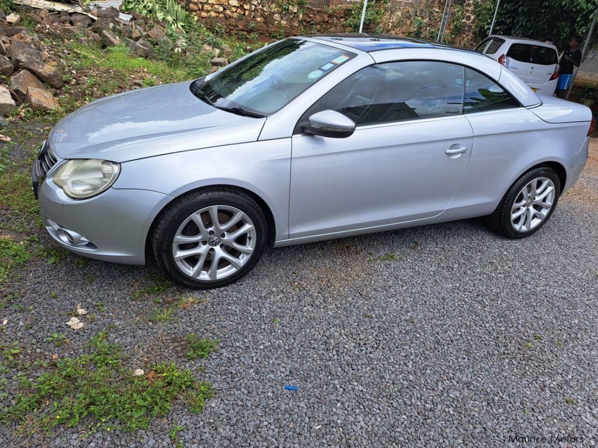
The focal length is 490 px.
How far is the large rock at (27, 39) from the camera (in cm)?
721.1
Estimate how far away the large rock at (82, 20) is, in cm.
866.4
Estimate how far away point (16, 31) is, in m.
7.355
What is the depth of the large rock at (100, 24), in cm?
885.2
